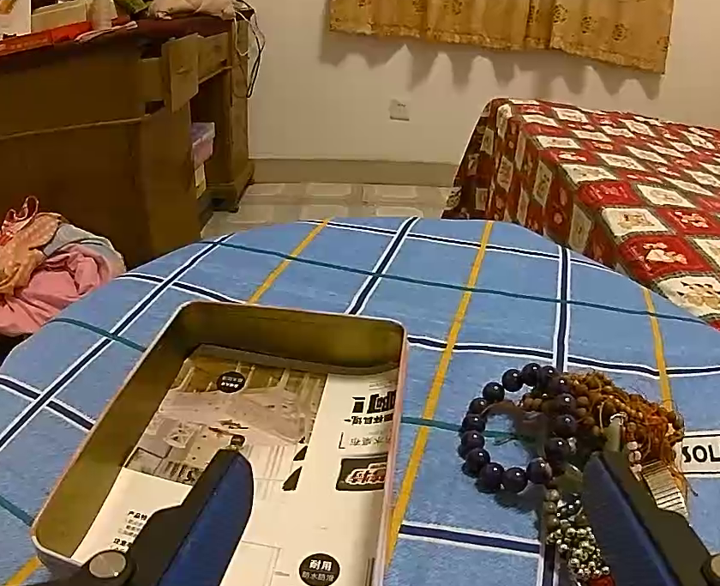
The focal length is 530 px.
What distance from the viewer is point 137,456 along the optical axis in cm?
27.2

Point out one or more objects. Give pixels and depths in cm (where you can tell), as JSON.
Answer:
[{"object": "open rectangular tin", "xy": [341, 506], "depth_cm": 25.2}, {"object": "wooden desk", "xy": [102, 130], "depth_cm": 109.0}, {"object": "dark blue bead bracelet", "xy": [501, 435]}, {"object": "brown bead strand", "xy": [625, 409]}]

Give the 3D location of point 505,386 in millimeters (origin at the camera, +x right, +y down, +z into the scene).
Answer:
(89, 57, 312)

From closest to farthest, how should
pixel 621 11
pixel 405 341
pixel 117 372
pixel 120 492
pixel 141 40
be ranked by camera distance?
pixel 120 492, pixel 405 341, pixel 117 372, pixel 141 40, pixel 621 11

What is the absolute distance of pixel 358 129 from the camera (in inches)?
89.07

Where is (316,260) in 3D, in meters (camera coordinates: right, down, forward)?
(-0.038, -0.029, 0.467)

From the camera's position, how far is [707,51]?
1.88 metres

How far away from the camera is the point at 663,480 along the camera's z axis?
240mm

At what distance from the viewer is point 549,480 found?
24.3 centimetres

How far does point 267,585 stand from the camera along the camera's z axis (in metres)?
0.21

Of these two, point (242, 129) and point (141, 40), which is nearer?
point (141, 40)

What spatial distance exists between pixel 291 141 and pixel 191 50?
1103 millimetres

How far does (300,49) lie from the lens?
2070 mm

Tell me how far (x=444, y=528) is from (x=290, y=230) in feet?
1.12

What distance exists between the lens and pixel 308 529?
24.1 centimetres

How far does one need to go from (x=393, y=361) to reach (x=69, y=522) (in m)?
0.22

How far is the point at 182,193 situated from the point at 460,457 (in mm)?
1304

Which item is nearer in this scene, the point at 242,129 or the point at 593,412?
the point at 593,412
